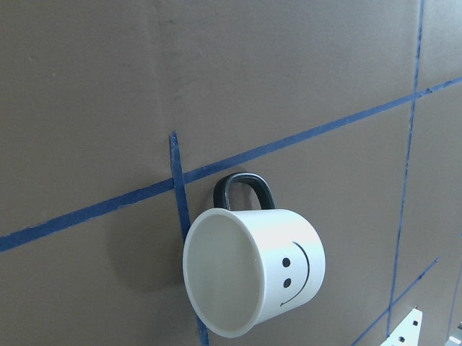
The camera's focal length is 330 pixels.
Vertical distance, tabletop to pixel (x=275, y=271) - 8.5 centimeters
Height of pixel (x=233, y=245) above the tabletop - 5.1 centimeters
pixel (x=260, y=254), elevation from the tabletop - 7.9 centimeters
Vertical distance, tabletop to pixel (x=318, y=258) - 8.5 centimeters
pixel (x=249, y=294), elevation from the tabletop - 7.4 centimeters
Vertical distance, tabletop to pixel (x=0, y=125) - 0.0 centimeters
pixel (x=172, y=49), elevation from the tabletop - 0.0 centimeters
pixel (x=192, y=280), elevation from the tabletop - 1.9 centimeters
